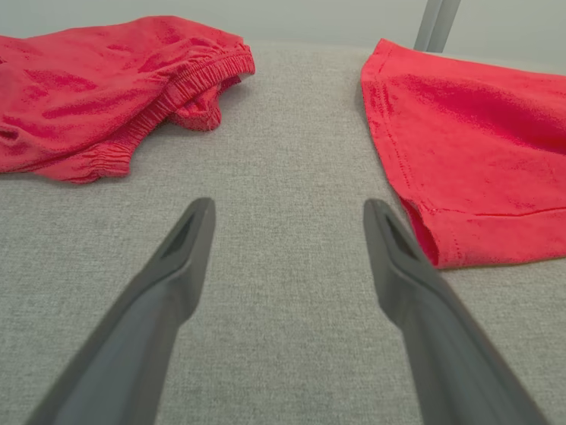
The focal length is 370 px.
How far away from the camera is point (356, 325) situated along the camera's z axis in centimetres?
18.6

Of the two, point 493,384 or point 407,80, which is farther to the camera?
point 407,80

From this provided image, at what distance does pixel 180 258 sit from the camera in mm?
83

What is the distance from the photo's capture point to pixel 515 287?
0.676 feet

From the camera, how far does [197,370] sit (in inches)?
6.58

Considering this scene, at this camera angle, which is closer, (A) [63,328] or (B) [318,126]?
(A) [63,328]

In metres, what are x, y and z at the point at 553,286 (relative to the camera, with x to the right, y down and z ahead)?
(0.151, 0.041, 0.208)

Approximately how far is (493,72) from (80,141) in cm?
38.8

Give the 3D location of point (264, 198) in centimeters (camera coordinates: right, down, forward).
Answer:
(-1.2, -0.9, 23.2)

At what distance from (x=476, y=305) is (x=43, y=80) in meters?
0.314

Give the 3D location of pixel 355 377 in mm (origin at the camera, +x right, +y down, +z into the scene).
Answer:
(33, 75, 172)

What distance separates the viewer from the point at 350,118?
11.87 inches

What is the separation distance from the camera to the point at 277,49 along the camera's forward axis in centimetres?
41.6

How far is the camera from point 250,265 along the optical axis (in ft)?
0.658

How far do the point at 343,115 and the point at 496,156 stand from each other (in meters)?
0.118

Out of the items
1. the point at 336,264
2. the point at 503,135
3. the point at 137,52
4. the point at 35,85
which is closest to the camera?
the point at 336,264

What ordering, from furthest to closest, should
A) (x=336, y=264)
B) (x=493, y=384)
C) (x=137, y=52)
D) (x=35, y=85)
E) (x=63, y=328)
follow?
(x=137, y=52)
(x=35, y=85)
(x=336, y=264)
(x=63, y=328)
(x=493, y=384)

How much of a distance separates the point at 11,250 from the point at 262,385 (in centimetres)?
15.0

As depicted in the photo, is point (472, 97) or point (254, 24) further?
point (254, 24)

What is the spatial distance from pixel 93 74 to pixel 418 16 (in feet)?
2.228

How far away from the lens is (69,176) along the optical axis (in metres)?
0.220

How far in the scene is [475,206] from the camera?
0.235 metres

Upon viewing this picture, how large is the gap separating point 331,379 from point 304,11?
719mm
